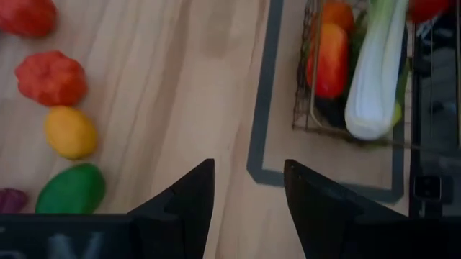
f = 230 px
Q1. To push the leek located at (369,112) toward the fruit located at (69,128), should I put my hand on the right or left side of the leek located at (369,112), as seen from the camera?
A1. right

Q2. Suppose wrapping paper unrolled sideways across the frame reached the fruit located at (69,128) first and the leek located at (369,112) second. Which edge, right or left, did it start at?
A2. left

